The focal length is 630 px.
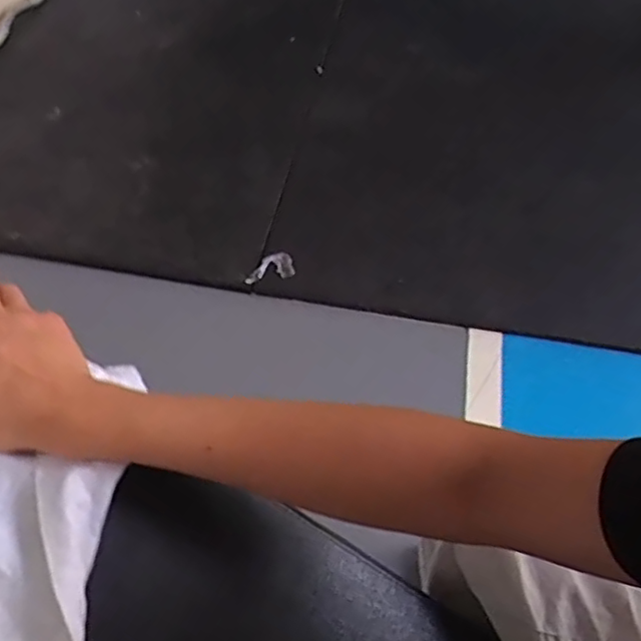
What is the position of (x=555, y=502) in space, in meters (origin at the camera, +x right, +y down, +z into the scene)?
(0.131, 0.102, 0.350)

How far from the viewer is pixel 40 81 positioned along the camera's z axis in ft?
5.392

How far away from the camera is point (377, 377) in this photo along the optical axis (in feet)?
4.623

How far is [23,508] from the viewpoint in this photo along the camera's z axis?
40.0 cm

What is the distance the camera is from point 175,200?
4.847ft

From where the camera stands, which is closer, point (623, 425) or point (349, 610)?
point (349, 610)

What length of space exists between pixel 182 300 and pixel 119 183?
40.5 cm

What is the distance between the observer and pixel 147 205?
1.493 m

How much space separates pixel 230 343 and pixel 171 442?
39.86 inches

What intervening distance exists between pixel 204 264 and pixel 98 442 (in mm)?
988

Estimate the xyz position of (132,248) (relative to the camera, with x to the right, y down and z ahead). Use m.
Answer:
(-0.436, -0.166, 1.452)

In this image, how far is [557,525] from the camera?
348 millimetres

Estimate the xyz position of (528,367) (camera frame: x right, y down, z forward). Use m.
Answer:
(0.450, 0.101, 1.355)

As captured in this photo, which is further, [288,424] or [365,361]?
[365,361]

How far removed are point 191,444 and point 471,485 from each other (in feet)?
0.560

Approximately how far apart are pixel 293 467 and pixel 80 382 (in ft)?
0.498

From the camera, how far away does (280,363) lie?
4.624 feet

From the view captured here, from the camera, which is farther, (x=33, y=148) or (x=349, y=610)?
(x=33, y=148)

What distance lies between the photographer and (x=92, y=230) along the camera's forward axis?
4.968 feet

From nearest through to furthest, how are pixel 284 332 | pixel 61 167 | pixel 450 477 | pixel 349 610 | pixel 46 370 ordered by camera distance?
pixel 450 477, pixel 46 370, pixel 349 610, pixel 284 332, pixel 61 167

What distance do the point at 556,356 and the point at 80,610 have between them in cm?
116.8

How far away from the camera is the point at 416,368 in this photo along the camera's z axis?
1390 mm

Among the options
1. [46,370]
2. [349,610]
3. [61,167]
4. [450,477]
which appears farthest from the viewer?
[61,167]
